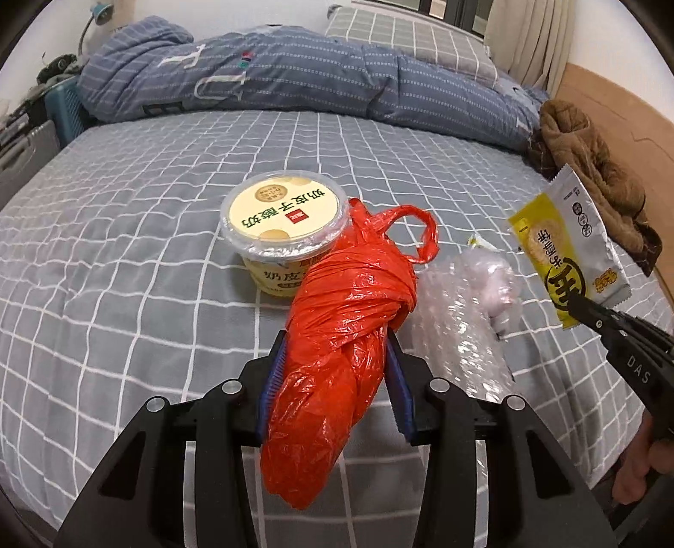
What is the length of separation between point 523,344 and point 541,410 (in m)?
0.066

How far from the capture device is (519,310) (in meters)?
0.161

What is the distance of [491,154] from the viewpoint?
2.102 ft

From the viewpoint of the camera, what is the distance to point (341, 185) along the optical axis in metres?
0.324

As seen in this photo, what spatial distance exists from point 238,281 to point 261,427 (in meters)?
0.155

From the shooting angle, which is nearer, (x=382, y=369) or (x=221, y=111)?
(x=382, y=369)

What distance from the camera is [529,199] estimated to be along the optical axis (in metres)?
0.439

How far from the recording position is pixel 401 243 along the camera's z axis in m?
0.256

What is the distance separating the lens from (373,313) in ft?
0.332

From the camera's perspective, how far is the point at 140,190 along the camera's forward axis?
10.68 inches

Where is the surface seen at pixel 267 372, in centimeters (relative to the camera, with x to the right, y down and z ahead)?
(-2.3, 3.3, 8.2)

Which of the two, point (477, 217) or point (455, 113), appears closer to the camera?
point (477, 217)

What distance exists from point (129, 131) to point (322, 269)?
0.773m

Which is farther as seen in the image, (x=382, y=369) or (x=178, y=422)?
(x=382, y=369)

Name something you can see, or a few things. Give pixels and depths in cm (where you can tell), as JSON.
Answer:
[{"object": "grey checked bed", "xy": [123, 251], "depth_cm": 19.5}, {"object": "crumpled clear plastic bag", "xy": [490, 272]}, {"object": "twisted red plastic bag", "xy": [340, 336], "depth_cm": 9.4}, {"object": "lidded yellow yogurt tub", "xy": [285, 217], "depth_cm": 16.0}]

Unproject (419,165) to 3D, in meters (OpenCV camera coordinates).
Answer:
(0.152, -0.199, 0.438)

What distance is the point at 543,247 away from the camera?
0.546 ft

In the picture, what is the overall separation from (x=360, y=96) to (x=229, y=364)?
666 millimetres
